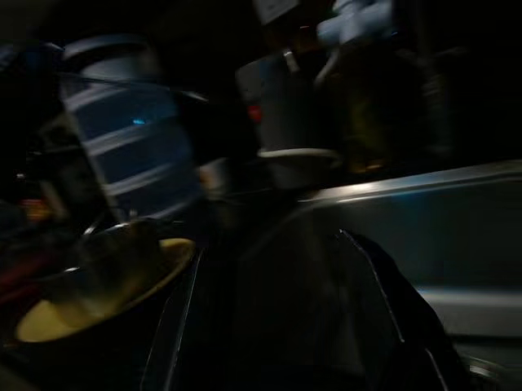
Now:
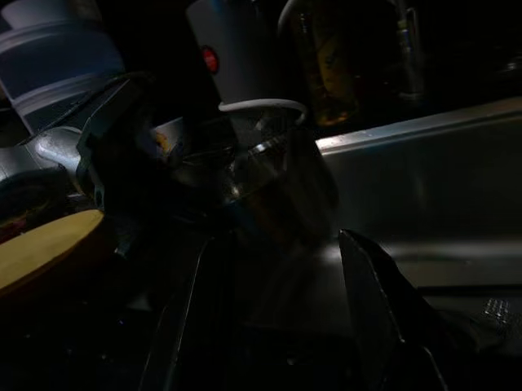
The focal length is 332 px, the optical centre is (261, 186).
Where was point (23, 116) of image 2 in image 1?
[90, 156]
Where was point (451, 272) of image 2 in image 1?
[482, 320]
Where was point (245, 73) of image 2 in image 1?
[285, 125]
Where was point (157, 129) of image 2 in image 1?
[200, 169]
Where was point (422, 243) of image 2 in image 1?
[452, 289]
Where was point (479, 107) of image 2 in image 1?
[506, 163]
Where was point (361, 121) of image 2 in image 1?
[392, 170]
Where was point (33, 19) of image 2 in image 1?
[108, 78]
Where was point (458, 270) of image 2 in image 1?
[490, 319]
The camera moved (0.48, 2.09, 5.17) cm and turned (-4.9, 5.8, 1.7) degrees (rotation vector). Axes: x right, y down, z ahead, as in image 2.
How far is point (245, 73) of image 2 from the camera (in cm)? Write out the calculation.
Match in image 1: (285, 125)
Lens distortion: small
Without the rotation = (285, 125) rotated by (4.9, -5.8, -1.7) degrees = (249, 95)
Disparity in y = 95 - 73 = 22 px
Pixels from centre = 95 - 186 = -91 px
Depth = (focal length * move down - pixels from centre * move ahead) / disparity = (332 * 2.09 - (-91) * 5.17) / 22 = (693.88 - (-470.47)) / 22 = 1164.35 / 22 = 52.9 cm
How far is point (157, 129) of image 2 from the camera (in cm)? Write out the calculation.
Match in image 1: (200, 169)
Lens distortion: small
Without the rotation = (200, 169) rotated by (4.9, -5.8, -1.7) degrees = (163, 142)
Disparity in y = 142 - 129 = 13 px
Pixels from centre = 142 - 186 = -44 px
Depth = (focal length * move down - pixels from centre * move ahead) / disparity = (332 * 2.09 - (-44) * 5.17) / 13 = (693.88 - (-227.48)) / 13 = 921.36 / 13 = 70.9 cm
